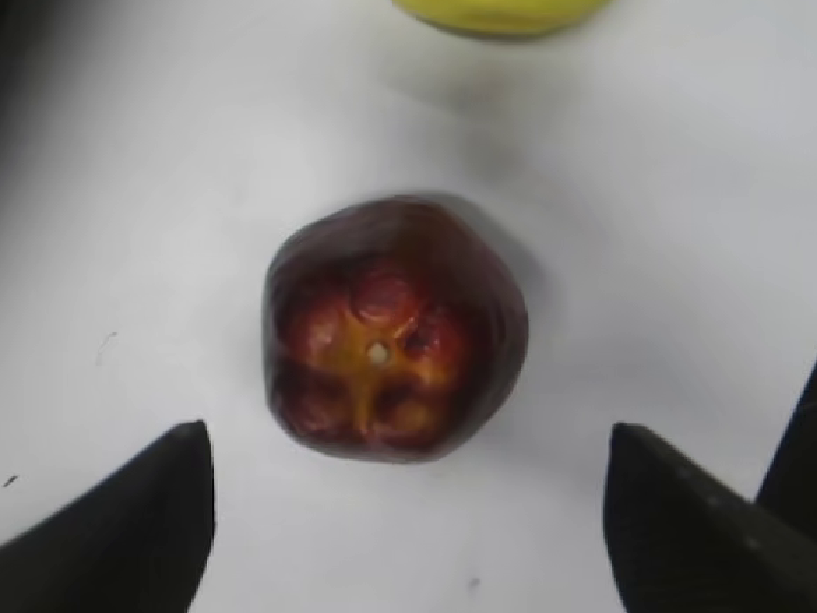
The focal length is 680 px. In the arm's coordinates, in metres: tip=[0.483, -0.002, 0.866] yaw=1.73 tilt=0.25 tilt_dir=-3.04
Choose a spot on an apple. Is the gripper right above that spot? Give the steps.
Apple: pixel (391, 326)
Where the gripper would land: (402, 432)
Offset right in the image: about -0.003 m
Offset up in the image: about 0.022 m
Image right, in the arm's axes = (cos(yaw), sin(yaw)) = (cos(1.73), sin(1.73)) = (-0.159, 0.987)
Image up, in the arm's axes = (-sin(yaw), cos(yaw)) = (-0.987, -0.159)
Move = offset right * image right + offset up * image up = -0.003 * (-0.159, 0.987) + 0.022 * (-0.987, -0.159) = (-0.021, -0.006) m
New position = tip + move = (0.483, -0.002) + (-0.021, -0.006) = (0.462, -0.008) m
Length of the move = sqrt((-0.021)^2 + (-0.006)^2) = 0.022 m
Lined up (within 0.02 m)? 0.022 >= 0.02, so no
